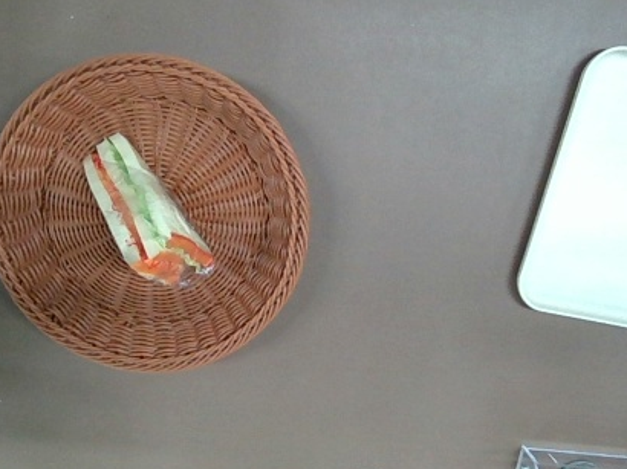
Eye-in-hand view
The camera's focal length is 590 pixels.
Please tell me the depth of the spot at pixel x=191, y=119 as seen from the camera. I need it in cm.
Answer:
54.8 centimeters, roughly.
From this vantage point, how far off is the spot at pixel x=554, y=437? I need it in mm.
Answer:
661 millimeters from the camera.
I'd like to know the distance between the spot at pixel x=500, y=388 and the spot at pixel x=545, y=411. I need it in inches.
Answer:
Approximately 2.3 inches.
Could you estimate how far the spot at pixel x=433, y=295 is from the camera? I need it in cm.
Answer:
It's 61.8 centimeters away.
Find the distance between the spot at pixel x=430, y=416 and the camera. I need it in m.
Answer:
It's roughly 0.643 meters from the lens.
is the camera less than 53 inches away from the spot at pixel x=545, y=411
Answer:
yes
